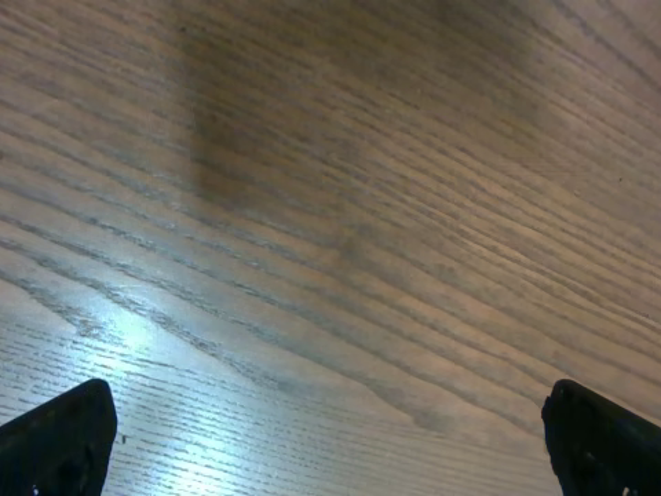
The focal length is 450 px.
| Euclidean distance the spot at pixel x=236, y=298 to the spot at pixel x=340, y=279 (centimetres) | 4.7 |
| the spot at pixel x=295, y=296 z-depth (centimetres) | 19.8 |
| distance between the spot at pixel x=331, y=126 and the spot at pixel x=165, y=230 (centimetres) | 8.1 |
| the spot at pixel x=340, y=279 depth (from camera) (centimetres) | 20.1 |
